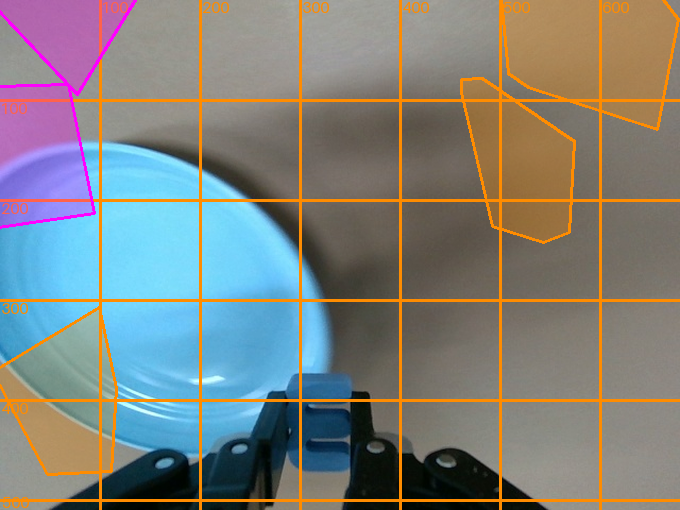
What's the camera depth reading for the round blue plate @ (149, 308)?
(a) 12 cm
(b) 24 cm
b
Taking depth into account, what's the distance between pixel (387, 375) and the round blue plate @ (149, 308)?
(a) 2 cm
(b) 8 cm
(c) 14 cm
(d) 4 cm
c
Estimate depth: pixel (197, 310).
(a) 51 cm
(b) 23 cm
b
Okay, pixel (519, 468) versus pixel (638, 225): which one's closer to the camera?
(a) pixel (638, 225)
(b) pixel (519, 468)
a
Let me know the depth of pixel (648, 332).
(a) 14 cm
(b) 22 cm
b
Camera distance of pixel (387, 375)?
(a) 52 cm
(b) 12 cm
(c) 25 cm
c
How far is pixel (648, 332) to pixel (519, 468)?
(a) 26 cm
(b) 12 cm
b
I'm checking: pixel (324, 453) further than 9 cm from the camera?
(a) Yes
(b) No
a
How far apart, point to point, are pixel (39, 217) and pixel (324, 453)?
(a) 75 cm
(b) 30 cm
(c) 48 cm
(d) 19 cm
d
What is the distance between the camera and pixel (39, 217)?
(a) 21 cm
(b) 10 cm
a
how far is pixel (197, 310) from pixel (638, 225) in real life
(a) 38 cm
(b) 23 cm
b
